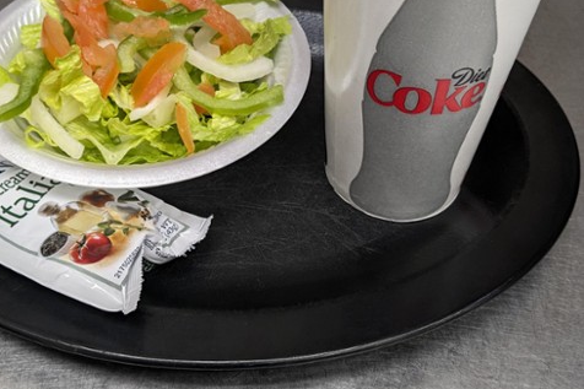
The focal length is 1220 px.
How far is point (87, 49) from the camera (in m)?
0.52
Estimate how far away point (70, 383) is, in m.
0.45
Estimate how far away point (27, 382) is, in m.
0.45
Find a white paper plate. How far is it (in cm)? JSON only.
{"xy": [128, 174], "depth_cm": 48.0}
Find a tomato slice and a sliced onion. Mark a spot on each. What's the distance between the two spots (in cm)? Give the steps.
Tomato slice: pixel (211, 15), depth ≈ 54.4 cm
Sliced onion: pixel (230, 70), depth ≈ 53.6 cm
Offset in the image plane ≈ 2.6 cm
Depth offset = 54.4 − 53.6 = 0.8 cm
Straight-line distance = √(offset in the image plane² + depth offset²) = √(2.6² + 0.8²) = 2.7 cm
